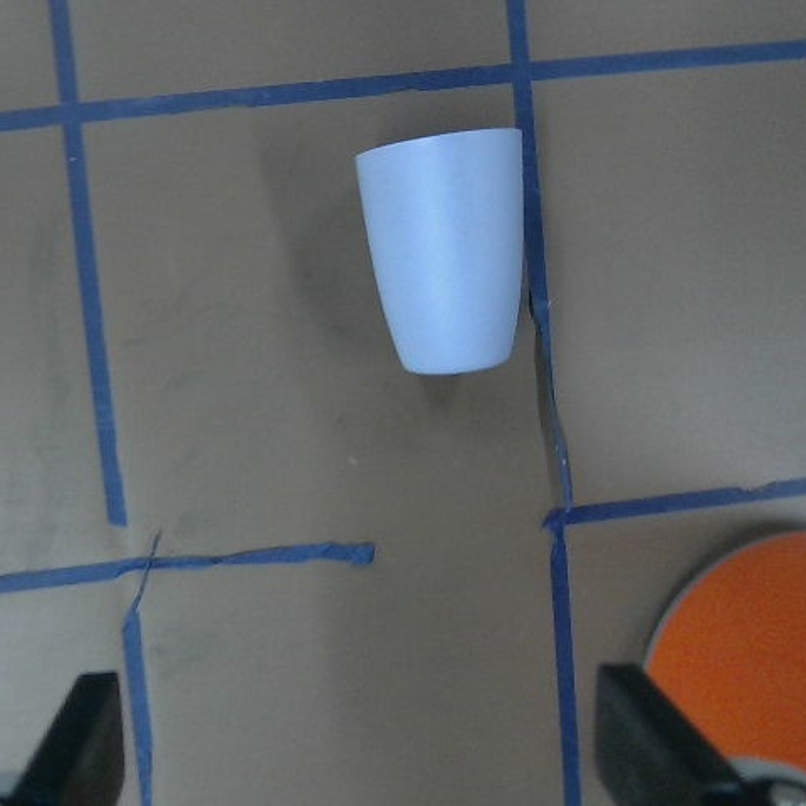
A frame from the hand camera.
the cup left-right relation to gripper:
Right
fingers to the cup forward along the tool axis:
19.8 centimeters
